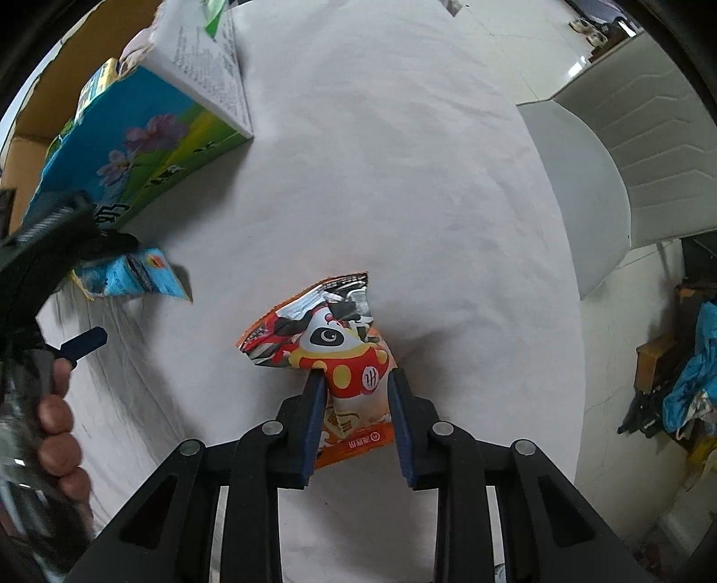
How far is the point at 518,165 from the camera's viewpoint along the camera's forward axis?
0.13 meters

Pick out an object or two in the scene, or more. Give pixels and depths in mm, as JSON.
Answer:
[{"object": "orange snack bag", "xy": [331, 345], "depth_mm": 116}, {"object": "white chair", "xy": [582, 189], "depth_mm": 243}, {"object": "white cloth-covered table", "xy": [403, 179], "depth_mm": 140}]

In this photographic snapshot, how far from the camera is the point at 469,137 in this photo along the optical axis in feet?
0.44

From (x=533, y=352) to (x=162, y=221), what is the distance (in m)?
0.27

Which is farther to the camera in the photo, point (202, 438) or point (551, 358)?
point (202, 438)

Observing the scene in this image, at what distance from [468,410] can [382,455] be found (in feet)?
0.20

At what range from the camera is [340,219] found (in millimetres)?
146

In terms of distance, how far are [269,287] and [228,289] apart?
0.03 m

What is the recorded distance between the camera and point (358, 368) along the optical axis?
115 mm

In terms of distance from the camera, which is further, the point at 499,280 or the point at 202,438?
the point at 202,438

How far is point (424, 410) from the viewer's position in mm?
81

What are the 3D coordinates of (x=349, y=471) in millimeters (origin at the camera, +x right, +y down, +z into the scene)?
(-6, 114, 164)

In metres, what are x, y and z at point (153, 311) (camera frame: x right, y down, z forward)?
(-0.155, 0.006, 0.168)

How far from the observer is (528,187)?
0.436 feet

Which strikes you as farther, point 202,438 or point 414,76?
point 202,438

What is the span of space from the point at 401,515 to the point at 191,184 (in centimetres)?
28.6

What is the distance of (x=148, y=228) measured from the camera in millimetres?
160

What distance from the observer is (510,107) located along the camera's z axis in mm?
127
